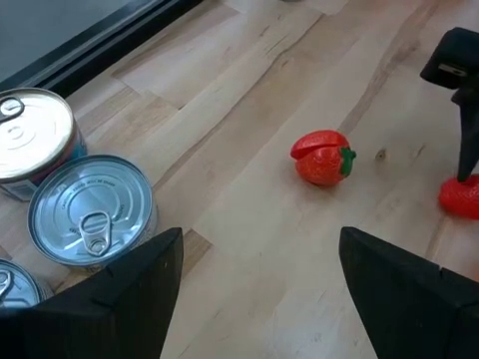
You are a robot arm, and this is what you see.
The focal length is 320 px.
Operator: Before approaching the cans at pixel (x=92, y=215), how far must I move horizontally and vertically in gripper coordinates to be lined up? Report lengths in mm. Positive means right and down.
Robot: -110, 43
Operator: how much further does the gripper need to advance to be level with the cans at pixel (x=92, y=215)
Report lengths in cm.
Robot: 10.6
